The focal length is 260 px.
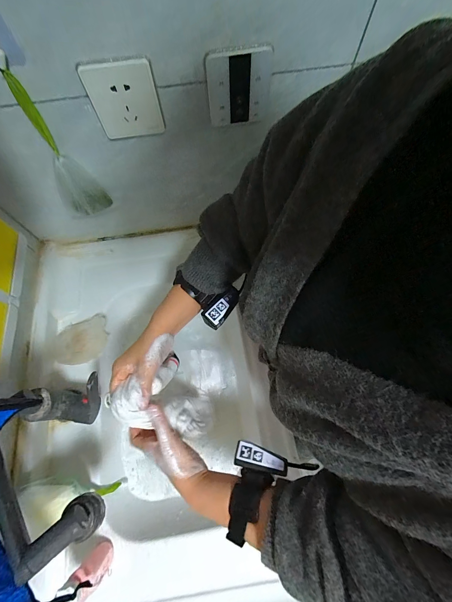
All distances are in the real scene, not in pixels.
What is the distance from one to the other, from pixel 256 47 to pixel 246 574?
748 millimetres

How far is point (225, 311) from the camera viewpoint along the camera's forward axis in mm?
406

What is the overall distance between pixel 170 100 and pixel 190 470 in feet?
1.67

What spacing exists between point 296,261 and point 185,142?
1.048 ft

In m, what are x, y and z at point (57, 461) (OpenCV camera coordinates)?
(-0.301, 0.287, 0.467)

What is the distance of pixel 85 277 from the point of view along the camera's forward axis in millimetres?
606

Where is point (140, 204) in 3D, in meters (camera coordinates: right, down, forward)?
(-0.181, -0.204, 0.554)

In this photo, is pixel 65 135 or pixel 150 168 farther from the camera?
pixel 150 168

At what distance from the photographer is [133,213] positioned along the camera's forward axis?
57.0cm

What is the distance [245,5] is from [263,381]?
20.98 inches

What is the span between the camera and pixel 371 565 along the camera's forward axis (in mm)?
205

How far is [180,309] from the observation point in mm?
403

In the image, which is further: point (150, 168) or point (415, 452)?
point (150, 168)

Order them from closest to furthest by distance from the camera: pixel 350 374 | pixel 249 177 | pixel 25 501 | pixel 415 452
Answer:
1. pixel 415 452
2. pixel 350 374
3. pixel 249 177
4. pixel 25 501

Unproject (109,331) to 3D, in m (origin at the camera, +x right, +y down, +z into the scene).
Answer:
(-0.269, 0.071, 0.603)

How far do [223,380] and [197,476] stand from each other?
253mm

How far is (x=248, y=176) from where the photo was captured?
30.1 cm

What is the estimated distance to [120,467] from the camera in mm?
525

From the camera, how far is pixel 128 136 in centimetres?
40.4

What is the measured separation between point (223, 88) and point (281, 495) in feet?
1.68

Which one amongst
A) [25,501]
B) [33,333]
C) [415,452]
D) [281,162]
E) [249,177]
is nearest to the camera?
[415,452]

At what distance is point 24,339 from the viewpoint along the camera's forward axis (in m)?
0.52

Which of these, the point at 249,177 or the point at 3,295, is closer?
the point at 249,177
